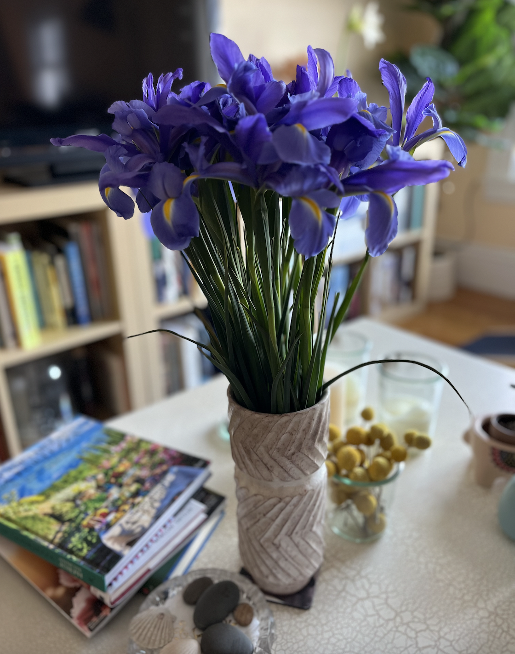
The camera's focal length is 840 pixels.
1. If I drew a straight line from the smooth stone near <215, 604> to the white seashell near <152, 627>, how long would it be?
(A) 1.5 cm (B) 15.3 cm (C) 3.3 cm (D) 7.1 cm
D
2. If I'm looking through this camera, how far away is the ceramic vase near <280, 492>?
(A) 179.3 cm (B) 21.9 cm (C) 88.9 cm (D) 44.1 cm
C
3. The spot at <122, 446>: more than 50 cm from the lens or not?
(A) Yes (B) No
A
4. Range to the white seashell near <152, 627>?
(A) 88.2 cm (B) 44.7 cm
A
5. What's the depth to the smooth stone near <215, 604>?
(A) 90.0 cm (B) 152.9 cm
A
6. I want to know how far the spot at <236, 328> is from the camera.
(A) 180.4 cm (B) 380.8 cm (C) 85.4 cm
C
